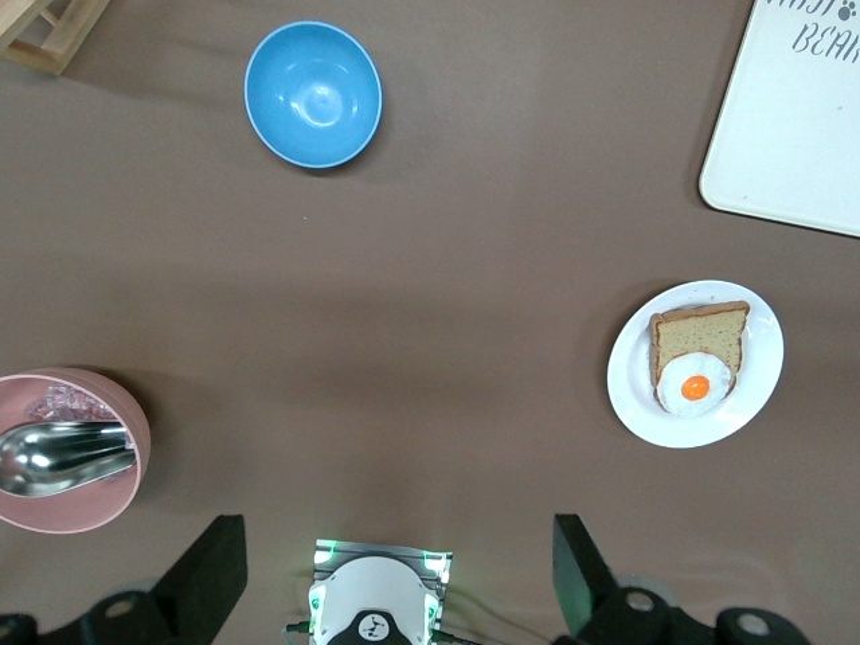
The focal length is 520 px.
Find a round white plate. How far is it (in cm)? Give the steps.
Position in the image: (640, 413)
Edges: (630, 430), (761, 298)
Size in pixels = sqrt((761 - 630)^2 + (430 - 298)^2) = 186 px
Physical size ≈ 22.5 cm
Depth = focal length * physical size / size in pixels = 520 * 22.5 / 186 = 62.9 cm
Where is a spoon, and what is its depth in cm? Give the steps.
Position in the image: (49, 457)
Edges: (66, 422), (68, 490)
Size in pixels = sqrt((68 - 66)^2 + (490 - 422)^2) = 68 px
Physical size ≈ 8.0 cm
Depth = focal length * physical size / size in pixels = 520 * 8.0 / 68 = 61.2 cm
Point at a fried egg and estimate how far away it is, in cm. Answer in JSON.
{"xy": [694, 383], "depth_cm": 65.0}
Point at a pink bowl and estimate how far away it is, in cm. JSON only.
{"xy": [78, 509], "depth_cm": 61.5}
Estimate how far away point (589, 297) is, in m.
0.645
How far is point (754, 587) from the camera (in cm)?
79.3
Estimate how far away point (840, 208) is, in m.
0.624
